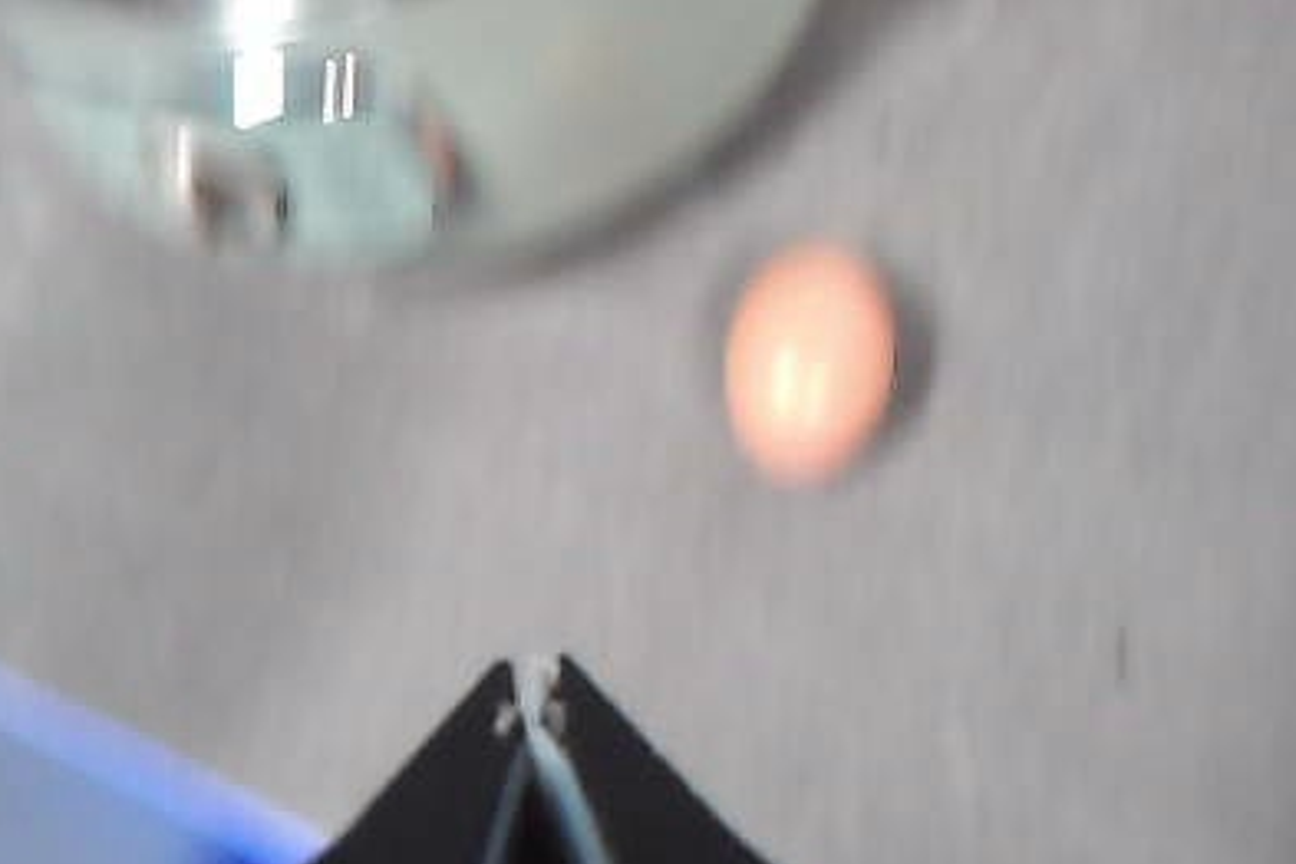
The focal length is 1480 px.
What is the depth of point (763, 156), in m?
0.443
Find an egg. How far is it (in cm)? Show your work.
Position in the image: (812, 334)
Endpoints: (811, 242), (811, 483)
Apparent span = 483 − 242 = 241 px
Physical span ≈ 6.4 cm
Distance = focal length × physical span / apparent span = 1480 × 6.4 / 241 = 39.3 cm
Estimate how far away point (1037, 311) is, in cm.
40.0
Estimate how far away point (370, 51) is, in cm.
33.7
